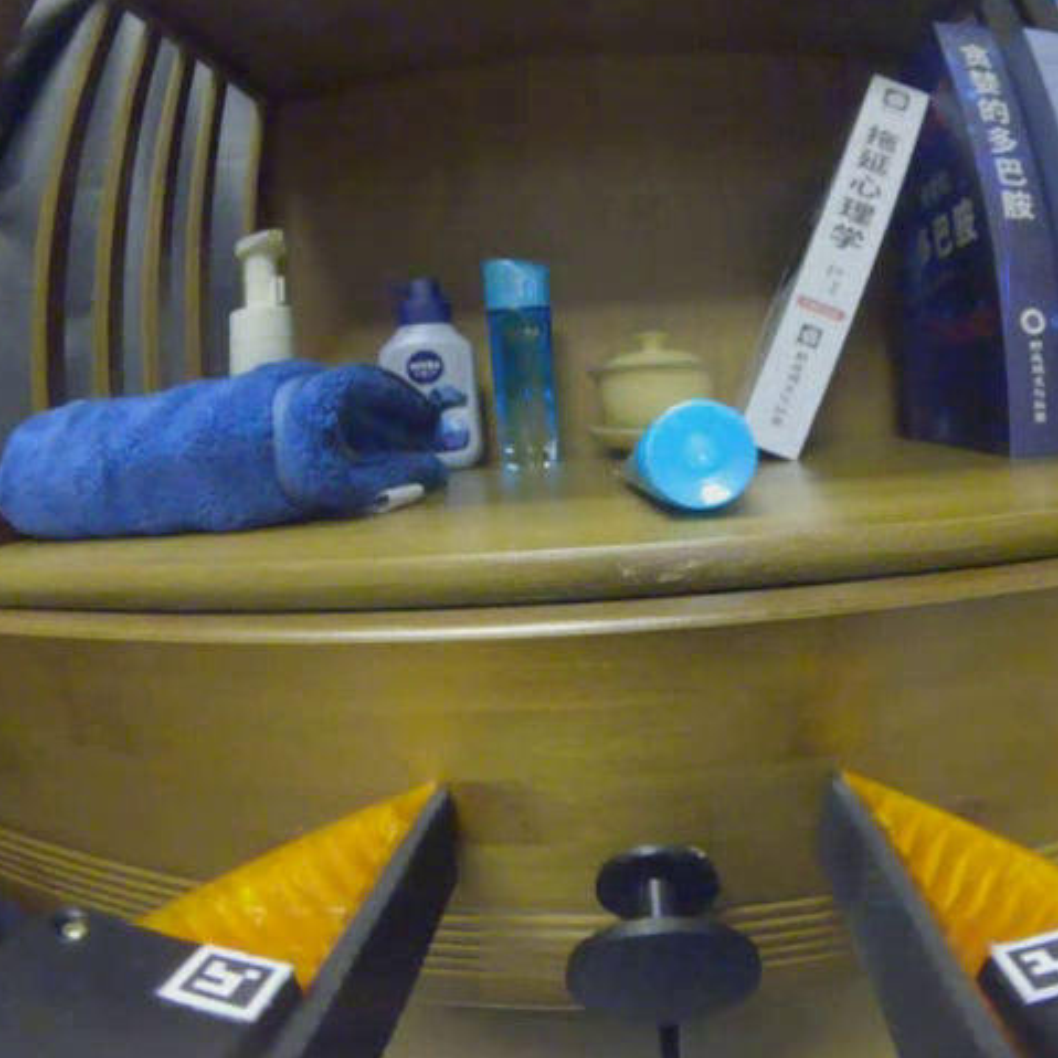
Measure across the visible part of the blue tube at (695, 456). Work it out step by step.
True size ≈ 3.3 cm
Endpoints: (644, 431), (750, 484)
Apparent size = √((750 − 644)² + (484 − 431)²) = 119 px
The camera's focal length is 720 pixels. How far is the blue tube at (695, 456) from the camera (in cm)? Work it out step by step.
Distance = focal length × true size / apparent size = 720 × 3.3 / 119 = 20.0 cm
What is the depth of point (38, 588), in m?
0.16
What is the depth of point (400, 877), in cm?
10.4
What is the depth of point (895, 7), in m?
0.37
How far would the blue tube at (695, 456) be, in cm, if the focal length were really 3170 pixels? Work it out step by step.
Distance = focal length × true size / apparent size = 3170 × 3.3 / 119 = 87.9 cm
